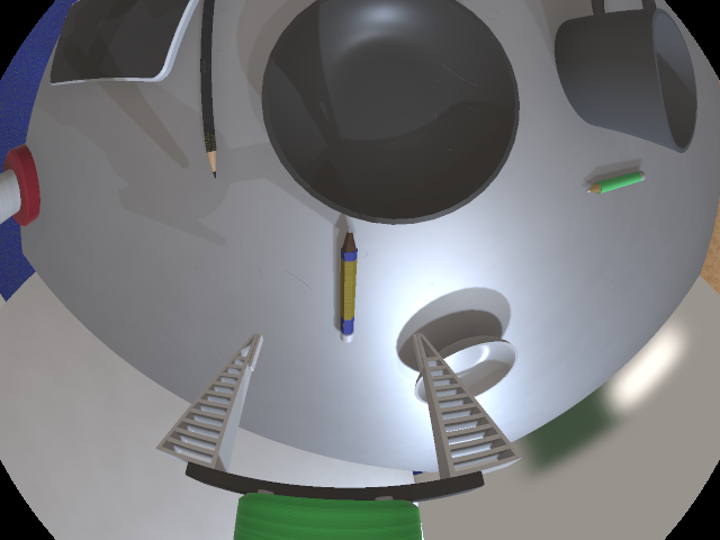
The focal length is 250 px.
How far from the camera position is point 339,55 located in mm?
92

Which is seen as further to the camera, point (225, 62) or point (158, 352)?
point (158, 352)

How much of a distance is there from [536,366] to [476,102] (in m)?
0.33

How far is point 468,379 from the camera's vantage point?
0.25 meters

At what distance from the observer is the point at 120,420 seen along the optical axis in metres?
0.21

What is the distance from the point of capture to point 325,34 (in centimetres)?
8.0

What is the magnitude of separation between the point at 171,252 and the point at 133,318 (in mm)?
120

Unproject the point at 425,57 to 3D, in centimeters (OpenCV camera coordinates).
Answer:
(3.4, -10.9, 9.5)

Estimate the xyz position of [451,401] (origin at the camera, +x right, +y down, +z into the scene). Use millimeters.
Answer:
(37, 53, 89)

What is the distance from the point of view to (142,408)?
0.26m

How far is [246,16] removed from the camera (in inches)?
2.99

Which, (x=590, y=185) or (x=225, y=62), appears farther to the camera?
(x=590, y=185)

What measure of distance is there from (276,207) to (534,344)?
304 millimetres

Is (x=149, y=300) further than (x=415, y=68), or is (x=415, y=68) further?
(x=149, y=300)

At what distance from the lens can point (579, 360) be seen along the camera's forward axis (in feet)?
0.98

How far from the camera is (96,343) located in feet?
0.80

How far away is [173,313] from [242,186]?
140 millimetres
